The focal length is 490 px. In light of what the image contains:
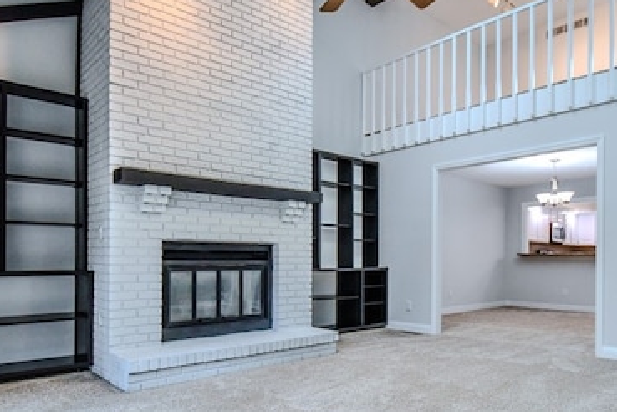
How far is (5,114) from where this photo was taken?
4058mm

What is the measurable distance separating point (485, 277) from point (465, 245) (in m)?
0.89

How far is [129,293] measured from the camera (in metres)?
3.95

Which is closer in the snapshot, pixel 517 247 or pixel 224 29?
pixel 224 29

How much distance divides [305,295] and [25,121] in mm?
2850

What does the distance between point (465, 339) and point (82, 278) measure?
3894mm

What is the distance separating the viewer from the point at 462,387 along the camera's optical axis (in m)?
3.30

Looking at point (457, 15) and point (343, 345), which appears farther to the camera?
point (457, 15)

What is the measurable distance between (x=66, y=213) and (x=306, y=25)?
9.86ft

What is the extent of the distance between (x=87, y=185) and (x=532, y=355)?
13.9ft

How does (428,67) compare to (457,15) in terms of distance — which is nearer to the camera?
(428,67)

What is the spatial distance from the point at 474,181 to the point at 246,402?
22.5 ft

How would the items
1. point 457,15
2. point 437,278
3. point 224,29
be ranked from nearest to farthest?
point 224,29, point 437,278, point 457,15

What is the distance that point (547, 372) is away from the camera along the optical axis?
12.1 ft

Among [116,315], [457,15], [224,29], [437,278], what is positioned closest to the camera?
[116,315]

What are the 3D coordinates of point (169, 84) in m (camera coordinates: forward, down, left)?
(4.37, -0.99, 1.14)

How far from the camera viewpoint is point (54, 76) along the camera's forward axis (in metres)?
4.58

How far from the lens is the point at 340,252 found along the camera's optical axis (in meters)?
6.25

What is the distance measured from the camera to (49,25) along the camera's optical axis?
4603 millimetres

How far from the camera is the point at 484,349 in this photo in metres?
4.70

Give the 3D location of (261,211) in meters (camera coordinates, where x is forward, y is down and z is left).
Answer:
(4.81, 0.07, 0.43)

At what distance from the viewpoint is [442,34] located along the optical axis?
27.1ft

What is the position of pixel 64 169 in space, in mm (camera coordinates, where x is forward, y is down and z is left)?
(4492, -282, 2065)
